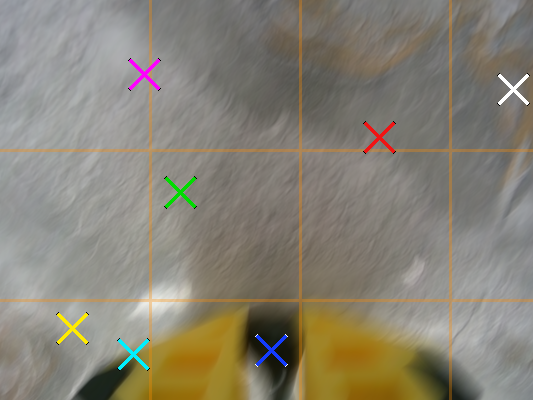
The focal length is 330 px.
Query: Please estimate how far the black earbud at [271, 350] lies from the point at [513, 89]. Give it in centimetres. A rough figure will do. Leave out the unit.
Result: 9
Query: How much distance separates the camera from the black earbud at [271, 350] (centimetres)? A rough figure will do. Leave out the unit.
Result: 9
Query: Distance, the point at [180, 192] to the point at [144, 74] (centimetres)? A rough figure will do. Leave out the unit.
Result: 3
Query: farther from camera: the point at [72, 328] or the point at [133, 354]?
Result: point at [72, 328]
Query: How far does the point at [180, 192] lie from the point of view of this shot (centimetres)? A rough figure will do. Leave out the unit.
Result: 8
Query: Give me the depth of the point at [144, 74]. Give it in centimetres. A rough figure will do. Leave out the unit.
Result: 7
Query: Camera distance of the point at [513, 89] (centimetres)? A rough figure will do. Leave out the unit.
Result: 7
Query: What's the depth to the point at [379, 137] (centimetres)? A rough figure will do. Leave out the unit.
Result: 8
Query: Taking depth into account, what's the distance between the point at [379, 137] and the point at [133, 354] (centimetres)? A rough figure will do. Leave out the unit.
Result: 7
